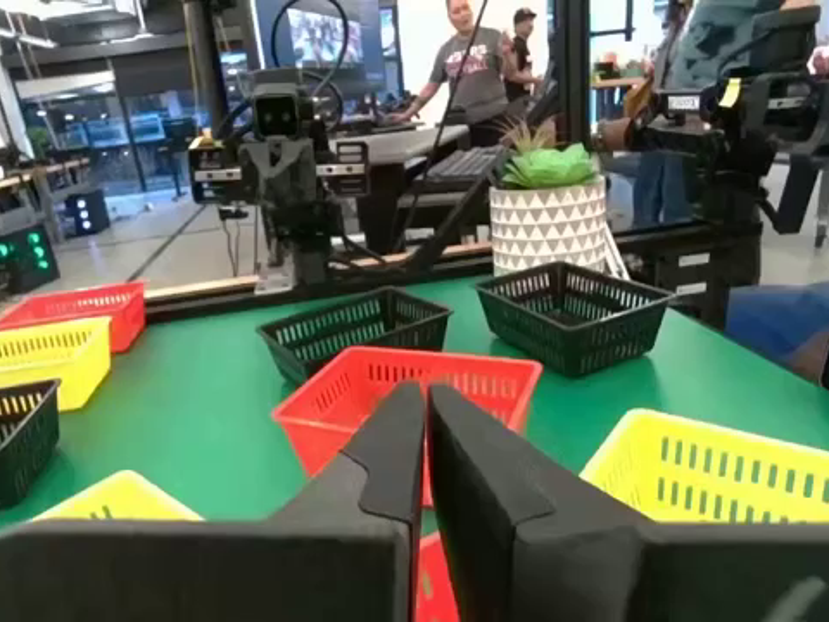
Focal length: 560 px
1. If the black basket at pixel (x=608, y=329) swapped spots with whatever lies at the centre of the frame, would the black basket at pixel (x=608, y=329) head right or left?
left
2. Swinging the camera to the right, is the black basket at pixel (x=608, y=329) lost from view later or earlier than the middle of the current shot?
later
